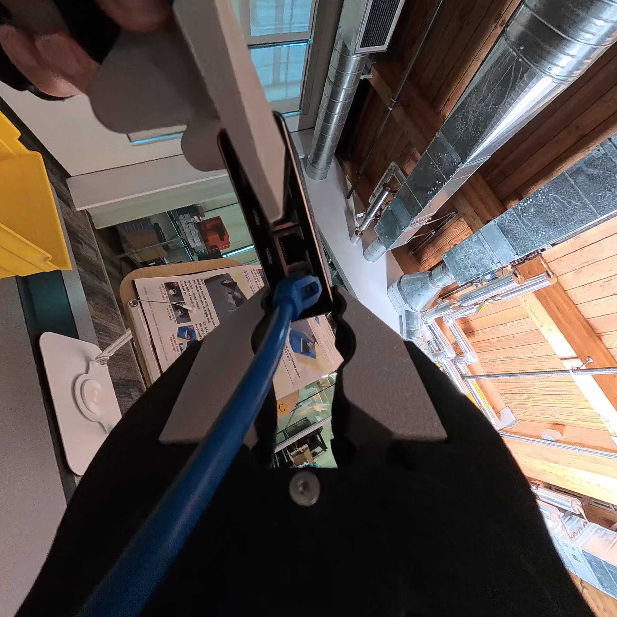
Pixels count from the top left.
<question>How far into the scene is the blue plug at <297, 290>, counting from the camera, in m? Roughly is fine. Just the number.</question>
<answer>0.1</answer>
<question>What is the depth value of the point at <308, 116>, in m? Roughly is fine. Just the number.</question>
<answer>3.4</answer>
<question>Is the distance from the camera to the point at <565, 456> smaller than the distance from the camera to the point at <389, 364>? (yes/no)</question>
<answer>no</answer>
